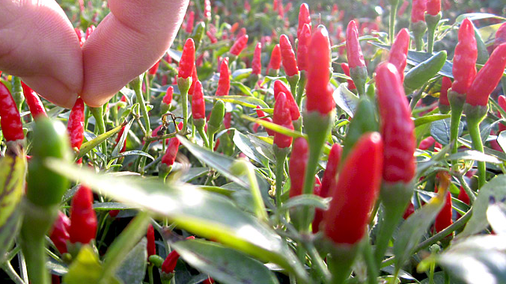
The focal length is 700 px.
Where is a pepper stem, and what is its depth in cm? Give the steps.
Position in the image: (477, 146)
Opposite edges: (473, 116), (483, 185)
Size in the image = sqrt((483 - 473)^2 + (185 - 116)^2) = 70 px
Physical size ≈ 2.6 cm
Depth = focal length * physical size / size in the image = 700 * 2.6 / 70 = 26.0 cm
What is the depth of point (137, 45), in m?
0.343
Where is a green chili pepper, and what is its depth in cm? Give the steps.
Position in the image: (424, 72)
Opposite edges: (405, 87), (446, 52)
Size in the image = sqrt((446 - 405)^2 + (87 - 52)^2) = 54 px
Physical size ≈ 2.1 cm
Depth = focal length * physical size / size in the image = 700 * 2.1 / 54 = 27.2 cm
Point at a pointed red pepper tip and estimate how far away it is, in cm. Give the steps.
Position in the image: (355, 192)
Opposite edges: (337, 243), (375, 132)
Size in the image = sqrt((375 - 337)^2 + (243 - 132)^2) = 117 px
Physical size ≈ 2.8 cm
Depth = focal length * physical size / size in the image = 700 * 2.8 / 117 = 16.8 cm
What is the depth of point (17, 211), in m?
0.169
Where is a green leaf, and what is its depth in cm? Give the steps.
Position in the image: (191, 213)
Opposite edges: (47, 161), (308, 278)
Size in the image = sqrt((308 - 47)^2 + (278 - 161)^2) = 286 px
Physical size ≈ 6.0 cm
Depth = focal length * physical size / size in the image = 700 * 6.0 / 286 = 14.7 cm
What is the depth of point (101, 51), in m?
0.344
